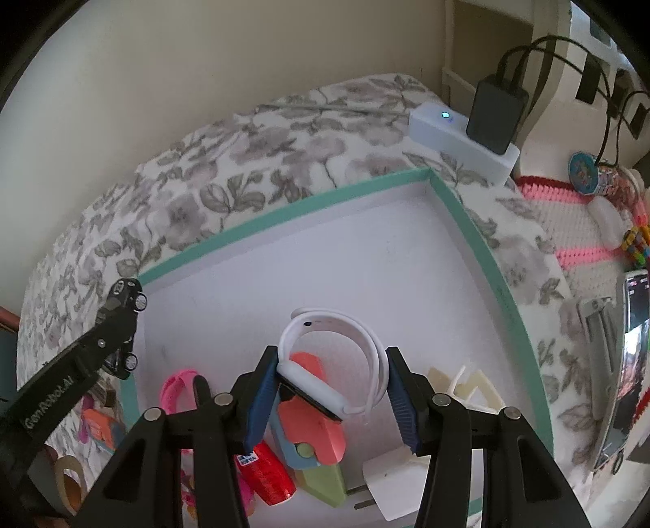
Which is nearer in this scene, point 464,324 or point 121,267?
point 464,324

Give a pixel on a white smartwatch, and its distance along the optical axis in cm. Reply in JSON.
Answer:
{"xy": [337, 366], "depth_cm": 15.3}

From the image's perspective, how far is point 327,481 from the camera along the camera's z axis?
0.372 ft

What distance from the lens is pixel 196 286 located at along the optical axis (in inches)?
7.54

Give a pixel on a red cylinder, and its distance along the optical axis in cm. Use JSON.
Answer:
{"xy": [266, 471], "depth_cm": 11.8}

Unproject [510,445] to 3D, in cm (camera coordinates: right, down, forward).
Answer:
(5.2, 4.6, 4.7)

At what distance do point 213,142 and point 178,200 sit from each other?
115mm

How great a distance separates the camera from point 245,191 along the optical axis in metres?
0.218

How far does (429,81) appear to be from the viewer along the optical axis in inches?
12.71

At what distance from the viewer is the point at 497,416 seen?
0.064 meters

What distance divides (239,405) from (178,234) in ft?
0.714

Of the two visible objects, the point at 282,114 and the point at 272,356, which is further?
the point at 282,114

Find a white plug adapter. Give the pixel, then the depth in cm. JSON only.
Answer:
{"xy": [392, 485], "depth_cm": 9.8}

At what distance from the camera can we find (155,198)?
257 mm

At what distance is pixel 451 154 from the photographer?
0.200m

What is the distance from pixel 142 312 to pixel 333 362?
0.624ft

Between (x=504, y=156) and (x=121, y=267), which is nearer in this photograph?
(x=504, y=156)

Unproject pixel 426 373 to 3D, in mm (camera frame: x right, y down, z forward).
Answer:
(61, 55, 142)

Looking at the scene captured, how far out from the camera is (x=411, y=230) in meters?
0.178

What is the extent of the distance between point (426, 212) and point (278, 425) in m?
0.184
